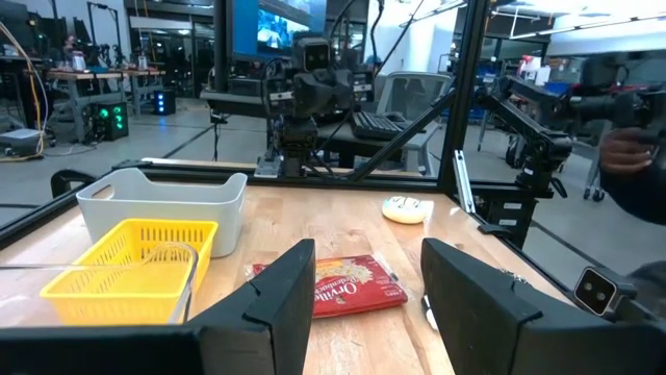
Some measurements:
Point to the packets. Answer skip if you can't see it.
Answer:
x=343, y=286
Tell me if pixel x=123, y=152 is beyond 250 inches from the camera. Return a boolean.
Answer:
false
